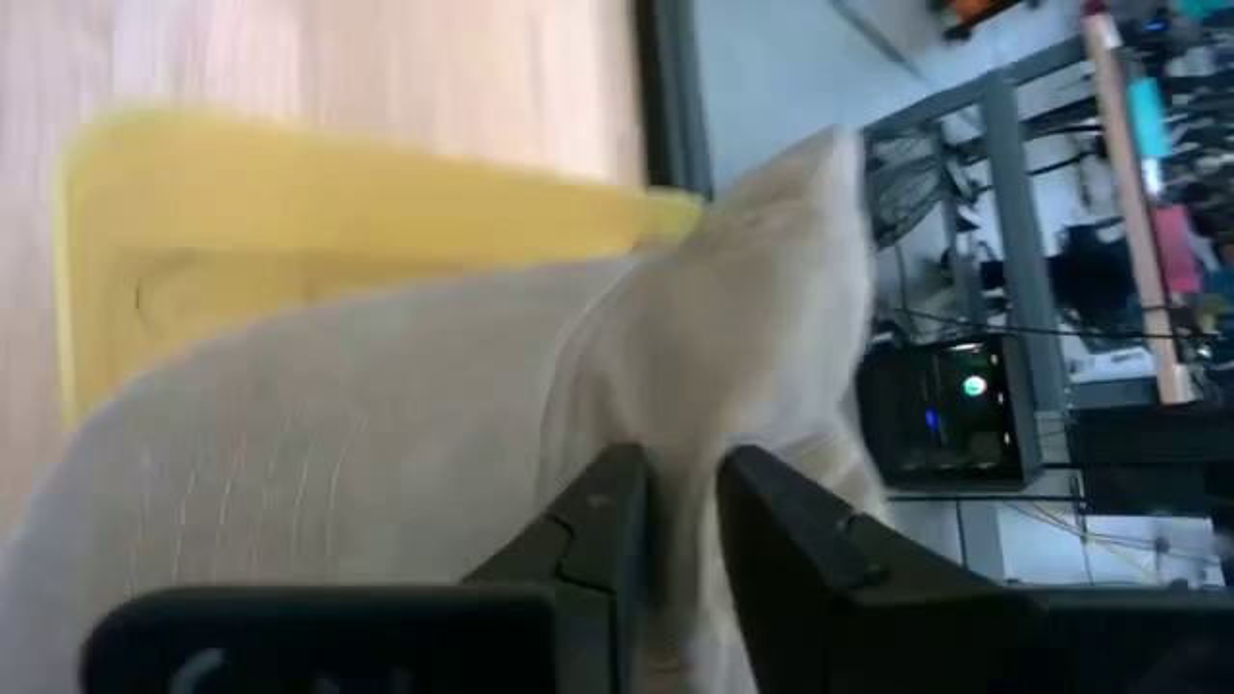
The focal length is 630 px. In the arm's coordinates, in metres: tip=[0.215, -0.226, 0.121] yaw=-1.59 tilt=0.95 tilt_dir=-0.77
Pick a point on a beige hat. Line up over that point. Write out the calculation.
Beige hat: at (386, 444)
Spot straight below the gripper: (377, 488)
Error right in the picture ≈ -0.035 m
Error up in the picture ≈ 0.003 m
Picture right, in the arm's axes = (cos(yaw), sin(yaw)) = (cos(-1.59), sin(-1.59)) = (-0.019, -1.000)
Picture up, in the arm's axes = (-sin(yaw), cos(yaw)) = (1.000, -0.019)
Move = error right × picture right + error up × picture up = -0.035 × (-0.019, -1.000) + 0.003 × (1.000, -0.019) = (0.004, 0.035) m
New position = tip + move = (0.215, -0.226) + (0.004, 0.035) = (0.219, -0.191) m
Distance to move = √(0.004² + 0.035²) = 0.035 m
Already lined up (within 0.02 m)? 0.035 ≥ 0.02, so no
